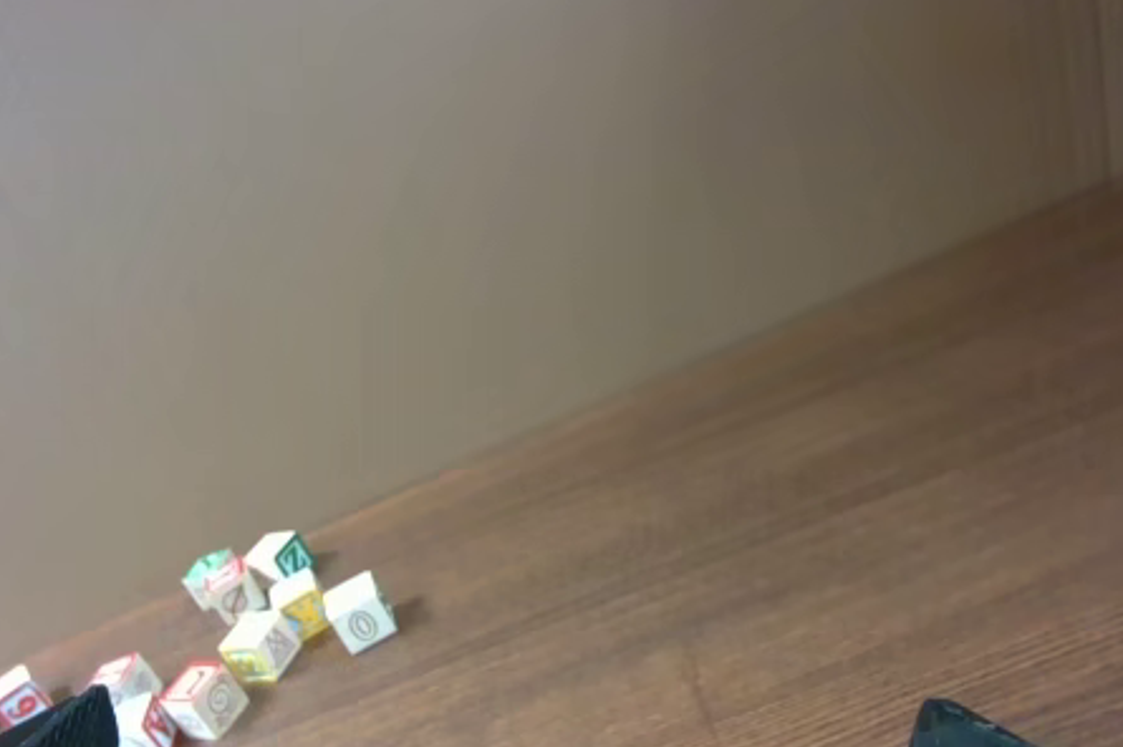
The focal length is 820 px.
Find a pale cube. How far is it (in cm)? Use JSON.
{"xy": [203, 700], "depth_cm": 44.7}
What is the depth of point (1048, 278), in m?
0.514
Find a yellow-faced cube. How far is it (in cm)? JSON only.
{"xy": [299, 594], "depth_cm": 49.6}
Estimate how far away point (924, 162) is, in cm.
59.1
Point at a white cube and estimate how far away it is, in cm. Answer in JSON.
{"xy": [354, 604], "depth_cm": 46.2}
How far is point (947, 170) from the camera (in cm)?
59.4
